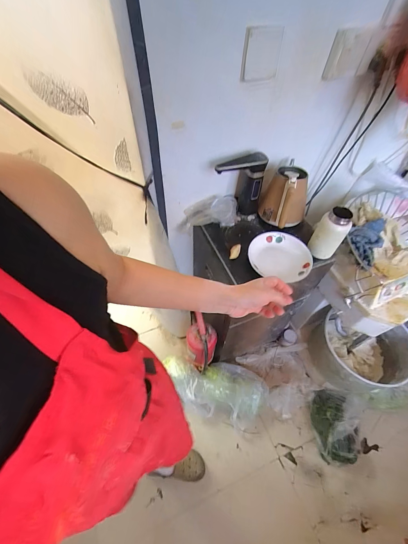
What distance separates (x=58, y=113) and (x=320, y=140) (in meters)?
0.767

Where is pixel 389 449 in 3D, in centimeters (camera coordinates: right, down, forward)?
(84.4, 80.5, 113.9)

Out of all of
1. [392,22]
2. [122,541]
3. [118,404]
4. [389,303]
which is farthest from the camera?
[122,541]

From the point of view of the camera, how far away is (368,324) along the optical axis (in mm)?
865

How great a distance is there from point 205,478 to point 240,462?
6.46 inches

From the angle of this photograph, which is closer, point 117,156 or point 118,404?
point 118,404

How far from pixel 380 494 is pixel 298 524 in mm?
370

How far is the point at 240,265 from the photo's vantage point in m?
0.721

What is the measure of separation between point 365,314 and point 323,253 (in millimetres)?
303

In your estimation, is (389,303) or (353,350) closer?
(389,303)

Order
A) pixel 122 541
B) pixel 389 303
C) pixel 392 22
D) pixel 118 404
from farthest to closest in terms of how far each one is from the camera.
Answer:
pixel 122 541 > pixel 389 303 > pixel 392 22 > pixel 118 404

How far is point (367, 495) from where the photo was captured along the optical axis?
1.041 meters

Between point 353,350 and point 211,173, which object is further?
point 353,350

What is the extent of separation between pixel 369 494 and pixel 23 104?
5.652 ft

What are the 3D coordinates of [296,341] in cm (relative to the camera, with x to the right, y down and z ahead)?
(45.8, 34.3, 123.9)

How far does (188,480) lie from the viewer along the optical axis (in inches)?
42.05

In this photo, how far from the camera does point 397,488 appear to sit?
105.8 cm

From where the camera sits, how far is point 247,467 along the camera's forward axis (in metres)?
1.103

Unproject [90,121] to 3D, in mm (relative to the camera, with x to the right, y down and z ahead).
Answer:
(-247, -328, 546)

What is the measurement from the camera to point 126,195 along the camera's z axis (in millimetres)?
683

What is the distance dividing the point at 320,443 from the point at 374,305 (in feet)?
2.453

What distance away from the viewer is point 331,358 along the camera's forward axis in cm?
100.2

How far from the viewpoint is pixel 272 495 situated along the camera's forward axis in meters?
1.050
